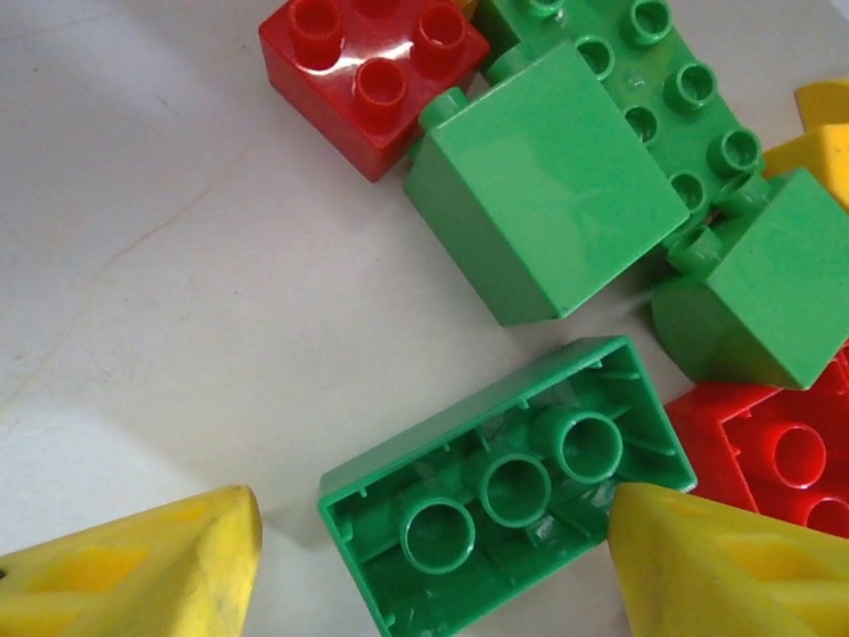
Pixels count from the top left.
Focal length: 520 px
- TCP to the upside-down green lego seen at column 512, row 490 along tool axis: 0.3 inches.
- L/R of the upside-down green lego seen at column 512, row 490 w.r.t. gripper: Right.
